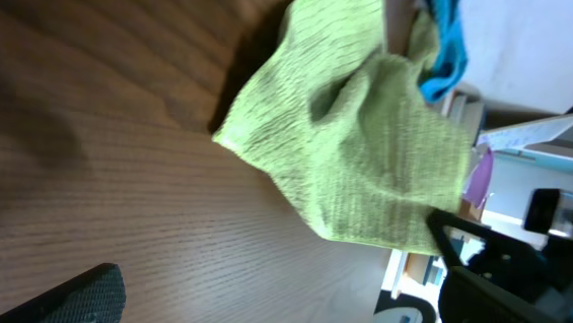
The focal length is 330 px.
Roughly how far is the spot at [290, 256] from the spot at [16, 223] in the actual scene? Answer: ~243 mm
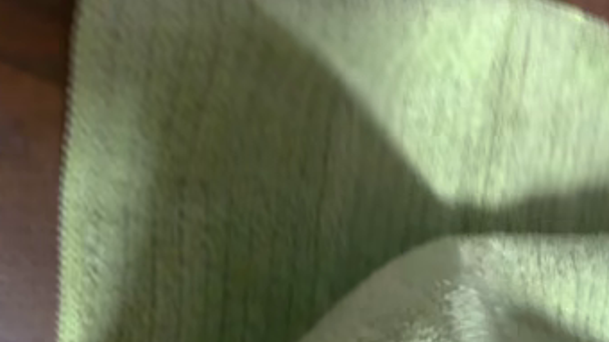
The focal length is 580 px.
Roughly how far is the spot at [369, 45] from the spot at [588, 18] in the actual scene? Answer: ~114 mm
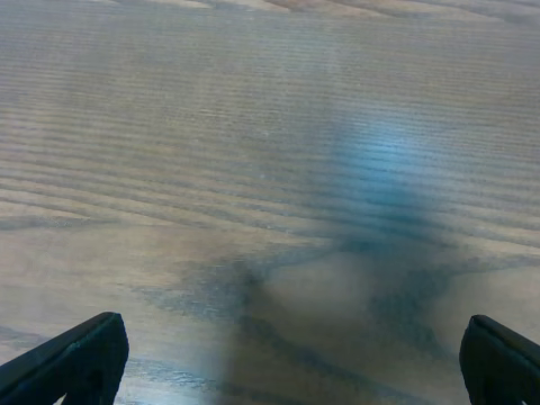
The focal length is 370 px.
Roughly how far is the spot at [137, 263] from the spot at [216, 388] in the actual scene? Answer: ~75 mm
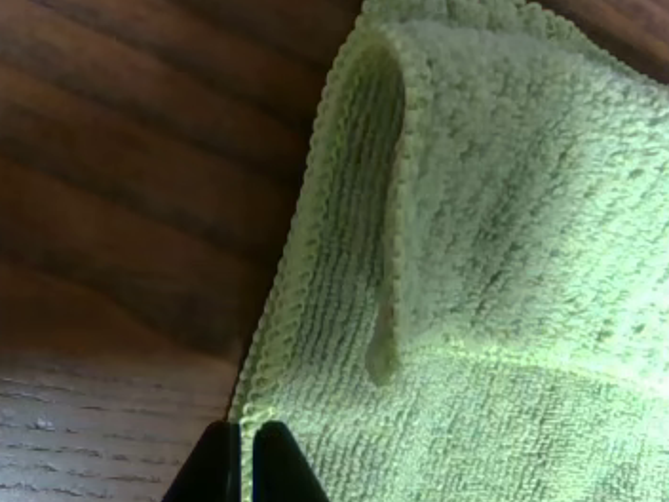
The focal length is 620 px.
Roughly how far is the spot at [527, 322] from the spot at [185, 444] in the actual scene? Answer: ~69 mm
